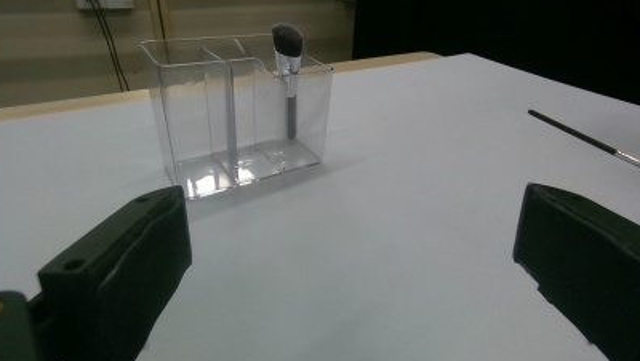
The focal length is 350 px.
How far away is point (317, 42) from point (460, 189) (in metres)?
1.680

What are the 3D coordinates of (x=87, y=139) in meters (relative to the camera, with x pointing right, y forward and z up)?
(-0.215, 0.315, 0.038)

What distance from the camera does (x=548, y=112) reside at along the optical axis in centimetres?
46.4

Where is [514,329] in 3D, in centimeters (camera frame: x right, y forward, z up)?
(10.7, 19.2, -8.2)

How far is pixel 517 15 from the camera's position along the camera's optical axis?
1069mm

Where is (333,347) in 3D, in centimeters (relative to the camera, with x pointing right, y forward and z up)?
(0.7, 17.5, -8.4)

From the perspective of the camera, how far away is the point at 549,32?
39.43 inches

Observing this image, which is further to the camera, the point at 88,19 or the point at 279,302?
the point at 88,19

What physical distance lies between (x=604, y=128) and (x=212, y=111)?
0.474m

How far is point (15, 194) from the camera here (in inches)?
9.68

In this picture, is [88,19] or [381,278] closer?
[381,278]

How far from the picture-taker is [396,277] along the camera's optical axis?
0.214 metres

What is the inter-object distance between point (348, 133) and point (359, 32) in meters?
1.216

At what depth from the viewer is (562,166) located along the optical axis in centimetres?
34.6

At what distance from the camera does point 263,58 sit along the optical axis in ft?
0.937

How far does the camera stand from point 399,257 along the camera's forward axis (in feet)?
0.748

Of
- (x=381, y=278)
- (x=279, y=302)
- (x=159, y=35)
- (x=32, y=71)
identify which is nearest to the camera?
(x=279, y=302)

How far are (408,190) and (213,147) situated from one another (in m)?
0.160

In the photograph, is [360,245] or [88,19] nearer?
[360,245]

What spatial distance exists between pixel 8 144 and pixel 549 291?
39.6cm

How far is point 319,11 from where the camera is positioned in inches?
67.55

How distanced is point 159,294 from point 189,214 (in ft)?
0.583

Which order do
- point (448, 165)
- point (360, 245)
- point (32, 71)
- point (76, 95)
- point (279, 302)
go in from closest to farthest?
point (279, 302)
point (360, 245)
point (448, 165)
point (32, 71)
point (76, 95)
